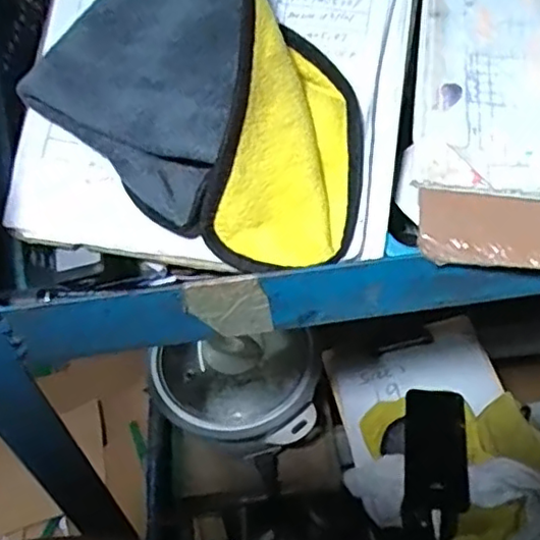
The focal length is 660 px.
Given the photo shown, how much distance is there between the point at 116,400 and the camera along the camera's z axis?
1733 mm

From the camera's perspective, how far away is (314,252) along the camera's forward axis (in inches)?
14.70

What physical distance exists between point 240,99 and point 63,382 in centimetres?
152.6

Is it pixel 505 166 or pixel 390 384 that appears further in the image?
pixel 390 384

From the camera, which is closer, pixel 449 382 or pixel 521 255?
pixel 521 255

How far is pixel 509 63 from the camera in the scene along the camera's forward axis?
15.46 inches

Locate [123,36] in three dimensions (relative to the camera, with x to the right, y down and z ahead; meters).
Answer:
(-0.082, -0.132, 0.380)

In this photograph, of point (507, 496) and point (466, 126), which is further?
point (507, 496)

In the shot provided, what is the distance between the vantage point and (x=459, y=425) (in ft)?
2.86

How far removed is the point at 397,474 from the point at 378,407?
0.309ft

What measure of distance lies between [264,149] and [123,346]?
0.473 feet

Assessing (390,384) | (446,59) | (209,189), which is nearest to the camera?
(209,189)

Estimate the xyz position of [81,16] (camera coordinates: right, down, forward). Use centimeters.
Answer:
(-10.8, -14.5, 38.9)

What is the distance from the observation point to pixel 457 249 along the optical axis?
359mm

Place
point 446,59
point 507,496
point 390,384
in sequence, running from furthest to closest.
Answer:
1. point 390,384
2. point 507,496
3. point 446,59

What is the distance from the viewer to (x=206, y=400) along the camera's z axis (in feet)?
2.84

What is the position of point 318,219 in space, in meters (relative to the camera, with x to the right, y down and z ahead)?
(0.028, -0.028, 0.373)

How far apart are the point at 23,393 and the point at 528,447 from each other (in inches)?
27.25

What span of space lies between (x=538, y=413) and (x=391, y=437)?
0.22 metres

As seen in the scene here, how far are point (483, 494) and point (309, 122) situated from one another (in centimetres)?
63.3

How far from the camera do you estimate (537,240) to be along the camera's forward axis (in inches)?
14.30

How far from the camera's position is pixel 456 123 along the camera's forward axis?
379 millimetres

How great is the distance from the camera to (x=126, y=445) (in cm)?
170.4
